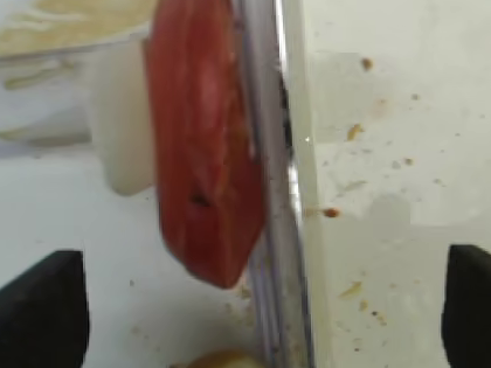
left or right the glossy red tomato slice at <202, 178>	left
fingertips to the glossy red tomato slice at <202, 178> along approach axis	1.3 in
